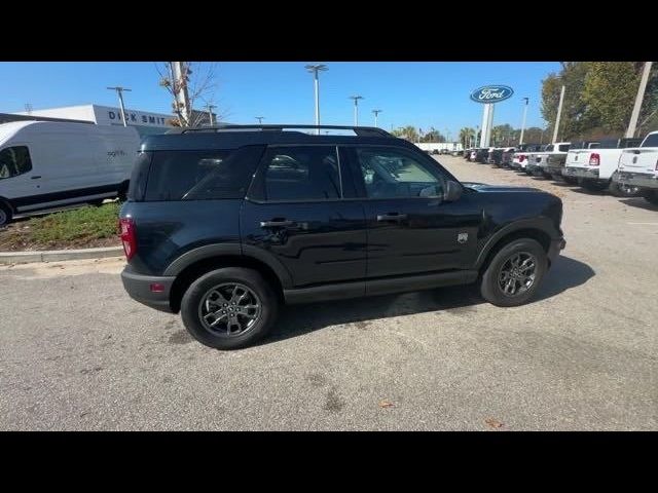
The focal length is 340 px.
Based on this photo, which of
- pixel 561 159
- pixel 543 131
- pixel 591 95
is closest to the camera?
pixel 561 159

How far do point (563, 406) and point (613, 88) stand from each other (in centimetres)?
3882

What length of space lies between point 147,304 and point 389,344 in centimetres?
219

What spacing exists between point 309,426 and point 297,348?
3.07 ft

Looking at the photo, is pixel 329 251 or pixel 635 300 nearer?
pixel 329 251

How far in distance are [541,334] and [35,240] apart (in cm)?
808

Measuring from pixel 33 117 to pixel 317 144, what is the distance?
3659 centimetres

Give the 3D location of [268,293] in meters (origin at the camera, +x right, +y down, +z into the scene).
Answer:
(-0.56, 0.43, 3.13)

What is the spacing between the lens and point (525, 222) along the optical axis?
3.66 meters

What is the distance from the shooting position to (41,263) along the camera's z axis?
5699 millimetres

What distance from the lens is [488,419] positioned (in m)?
2.23

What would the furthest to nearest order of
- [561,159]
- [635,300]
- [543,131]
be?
[543,131], [561,159], [635,300]

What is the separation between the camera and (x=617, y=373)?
8.70 ft

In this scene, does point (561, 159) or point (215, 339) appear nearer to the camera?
point (215, 339)

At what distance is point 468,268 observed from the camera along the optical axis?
3.62 m

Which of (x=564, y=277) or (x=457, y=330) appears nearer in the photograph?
(x=457, y=330)

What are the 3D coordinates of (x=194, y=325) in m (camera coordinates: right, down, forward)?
(-1.20, 0.70, 3.02)

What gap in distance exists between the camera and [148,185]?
9.20 ft

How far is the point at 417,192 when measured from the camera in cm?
347

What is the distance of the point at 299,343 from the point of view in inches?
125

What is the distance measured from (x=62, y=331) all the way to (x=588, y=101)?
41933mm

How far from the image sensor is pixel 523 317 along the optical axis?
3562mm

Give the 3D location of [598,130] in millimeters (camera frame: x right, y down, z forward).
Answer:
(34888, -14952, 43625)
